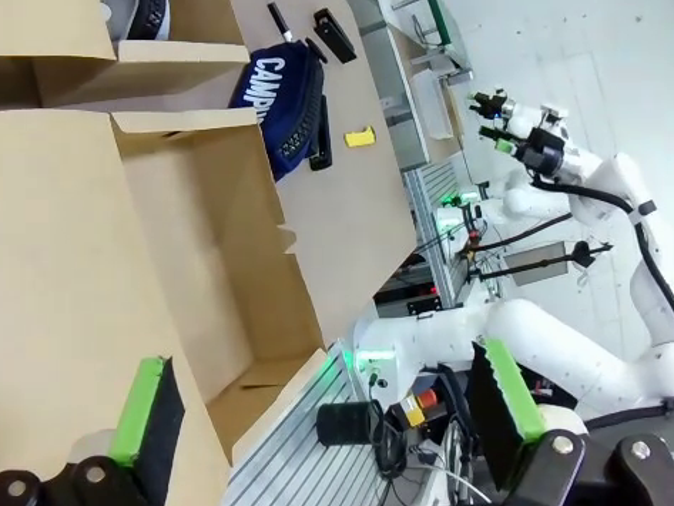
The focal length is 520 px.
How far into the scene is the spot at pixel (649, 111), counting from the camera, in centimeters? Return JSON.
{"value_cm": 271}
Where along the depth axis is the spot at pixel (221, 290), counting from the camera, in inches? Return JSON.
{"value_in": 19}
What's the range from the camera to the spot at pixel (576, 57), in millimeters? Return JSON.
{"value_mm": 2788}
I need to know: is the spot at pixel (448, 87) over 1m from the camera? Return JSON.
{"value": true}
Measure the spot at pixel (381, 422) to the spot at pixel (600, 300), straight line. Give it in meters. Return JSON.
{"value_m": 2.67}
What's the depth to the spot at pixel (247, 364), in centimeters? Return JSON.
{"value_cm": 51}
